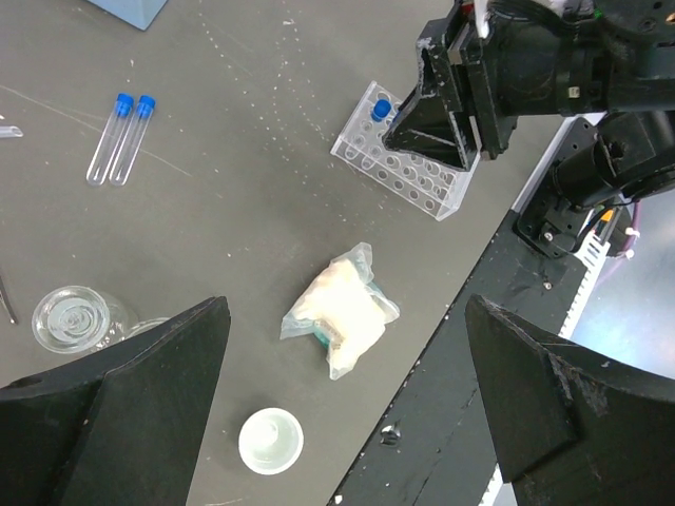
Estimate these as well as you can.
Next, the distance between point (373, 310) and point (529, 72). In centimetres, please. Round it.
Roughly 21 cm in a straight line.
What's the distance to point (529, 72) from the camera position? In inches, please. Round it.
Approximately 9 in.
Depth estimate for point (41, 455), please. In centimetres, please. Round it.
The depth is 6 cm.
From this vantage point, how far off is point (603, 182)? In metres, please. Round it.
Estimated at 0.42 m.
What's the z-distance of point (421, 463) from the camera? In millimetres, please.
Roughly 357 mm from the viewpoint.
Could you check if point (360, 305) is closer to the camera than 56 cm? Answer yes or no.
yes
